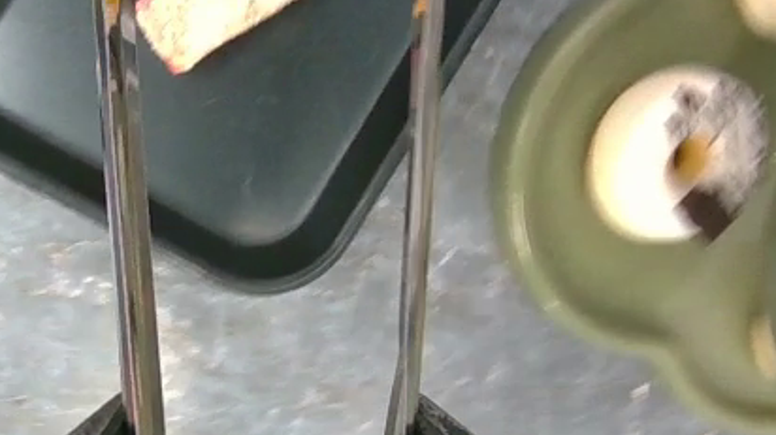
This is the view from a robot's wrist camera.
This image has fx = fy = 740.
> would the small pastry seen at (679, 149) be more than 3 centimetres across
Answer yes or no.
Yes
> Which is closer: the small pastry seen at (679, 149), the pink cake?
The pink cake
